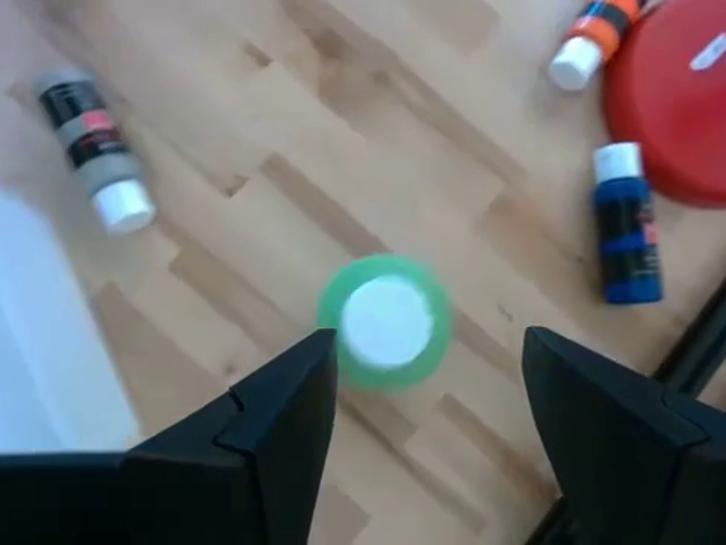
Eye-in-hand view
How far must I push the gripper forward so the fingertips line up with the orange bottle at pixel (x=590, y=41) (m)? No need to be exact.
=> 0.24 meters
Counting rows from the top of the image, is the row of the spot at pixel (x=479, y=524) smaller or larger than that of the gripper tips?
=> larger
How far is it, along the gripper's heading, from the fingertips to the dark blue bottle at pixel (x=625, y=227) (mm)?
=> 189 millimeters
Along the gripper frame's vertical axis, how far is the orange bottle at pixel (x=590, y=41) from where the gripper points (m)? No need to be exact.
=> up by 0.08 meters
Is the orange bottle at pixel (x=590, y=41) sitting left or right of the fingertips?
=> right
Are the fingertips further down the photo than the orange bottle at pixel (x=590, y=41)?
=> yes
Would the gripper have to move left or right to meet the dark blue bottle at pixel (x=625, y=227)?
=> right
